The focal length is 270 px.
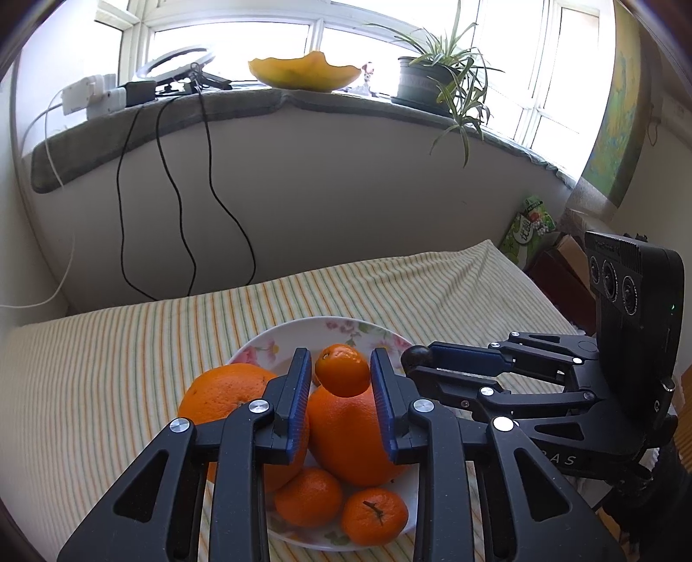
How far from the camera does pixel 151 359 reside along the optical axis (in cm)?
19.0

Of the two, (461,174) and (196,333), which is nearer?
(196,333)

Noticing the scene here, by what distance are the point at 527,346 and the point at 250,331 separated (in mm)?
229

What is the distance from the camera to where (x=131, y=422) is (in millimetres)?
145

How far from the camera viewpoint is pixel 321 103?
316 millimetres

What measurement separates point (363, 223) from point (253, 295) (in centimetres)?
29.9

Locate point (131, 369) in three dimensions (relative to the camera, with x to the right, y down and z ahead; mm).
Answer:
(-189, 74, 176)

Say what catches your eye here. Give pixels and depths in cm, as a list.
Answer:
- mandarin (342,370): 11.8 cm

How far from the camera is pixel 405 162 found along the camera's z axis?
17.28 inches

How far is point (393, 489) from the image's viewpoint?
5.46 inches

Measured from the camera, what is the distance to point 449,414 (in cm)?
7.3

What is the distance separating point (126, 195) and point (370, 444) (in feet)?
1.332

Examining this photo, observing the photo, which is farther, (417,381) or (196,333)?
(196,333)

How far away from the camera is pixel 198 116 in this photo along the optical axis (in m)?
0.255

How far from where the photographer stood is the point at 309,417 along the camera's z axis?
0.138 m

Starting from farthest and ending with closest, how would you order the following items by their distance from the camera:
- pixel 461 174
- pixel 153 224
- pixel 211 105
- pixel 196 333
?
pixel 461 174 > pixel 153 224 > pixel 211 105 > pixel 196 333

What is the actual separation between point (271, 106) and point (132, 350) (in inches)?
13.27

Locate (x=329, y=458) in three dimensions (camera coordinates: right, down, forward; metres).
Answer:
(-0.006, 0.093, 0.124)
